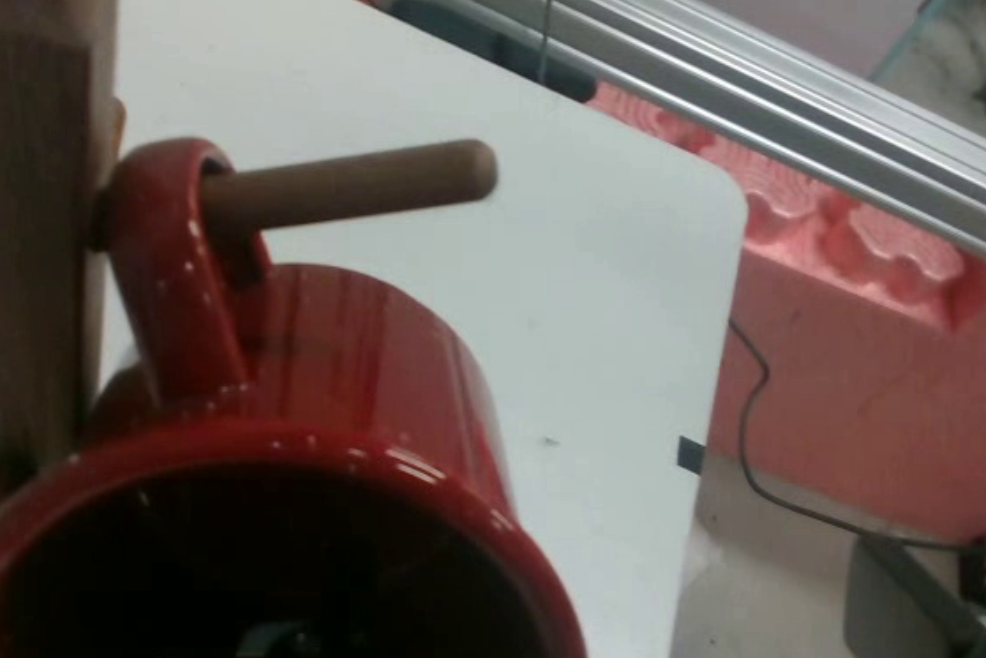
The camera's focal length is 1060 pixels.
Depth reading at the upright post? Roughly 0.151 m
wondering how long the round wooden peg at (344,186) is Roughly 0.043 m
